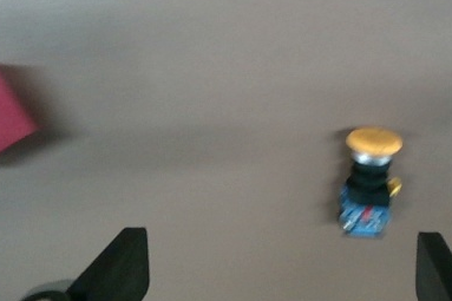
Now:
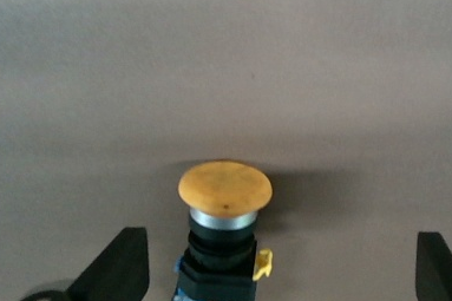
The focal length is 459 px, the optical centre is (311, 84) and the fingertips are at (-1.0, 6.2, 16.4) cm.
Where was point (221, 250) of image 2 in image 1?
[371, 177]
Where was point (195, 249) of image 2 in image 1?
[356, 176]
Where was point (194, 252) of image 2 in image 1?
[355, 178]
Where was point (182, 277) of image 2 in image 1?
[349, 193]
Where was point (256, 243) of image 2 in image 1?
[390, 174]
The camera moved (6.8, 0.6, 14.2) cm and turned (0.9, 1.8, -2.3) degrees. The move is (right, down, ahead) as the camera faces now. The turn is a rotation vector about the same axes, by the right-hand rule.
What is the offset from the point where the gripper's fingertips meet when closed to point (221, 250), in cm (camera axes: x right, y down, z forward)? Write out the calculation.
Same point in image 1: (371, 177)
Lens distortion: small
Without the rotation = (371, 177) rotated by (-0.9, -1.8, 2.3) degrees = (353, 186)
Shift in x = 353 - 221 = 132 px
Pixels from centre = 353 - 311 = 42 px
Depth = (focal length * move right - pixels from centre * move ahead) / shift = (459 * 6.8 - 42 * 14.2) / 132 = (3121.2 - 596.4) / 132 = 2524.8 / 132 = 19.1 cm
Right of the camera = (x - centre x) * depth / focal length = (221 - 311) * 19.1 / 459 = -3.7 cm
Down from the camera = (y - centre y) * depth / focal length = (250 - 84) * 19.1 / 459 = 6.9 cm
Offset = (right, down, depth) - fingertips = (-3.7, 6.9, 19.1) - (-1.0, 6.2, 16.4) = (-2.7, 0.7, 2.7) cm
Would closing now pinch that exact spot? no
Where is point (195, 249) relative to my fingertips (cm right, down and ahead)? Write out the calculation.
Same point in image 1: (356, 176)
Lens distortion: small
Without the rotation = (356, 176) rotated by (-0.9, -1.8, 2.3) degrees = (338, 185)
Shift in x = 338 - 195 = 143 px
Pixels from centre = 338 - 311 = 27 px
Depth = (focal length * move right - pixels from centre * move ahead) / shift = (459 * 6.8 - 27 * 14.2) / 143 = (3121.2 - 383.4) / 143 = 2737.8 / 143 = 19.1 cm
Right of the camera = (x - centre x) * depth / focal length = (195 - 311) * 19.1 / 459 = -4.8 cm
Down from the camera = (y - centre y) * depth / focal length = (249 - 84) * 19.1 / 459 = 6.9 cm
Offset = (right, down, depth) - fingertips = (-4.8, 6.9, 19.1) - (-1.0, 6.2, 16.4) = (-3.8, 0.7, 2.7) cm
Would closing now pinch that exact spot? no
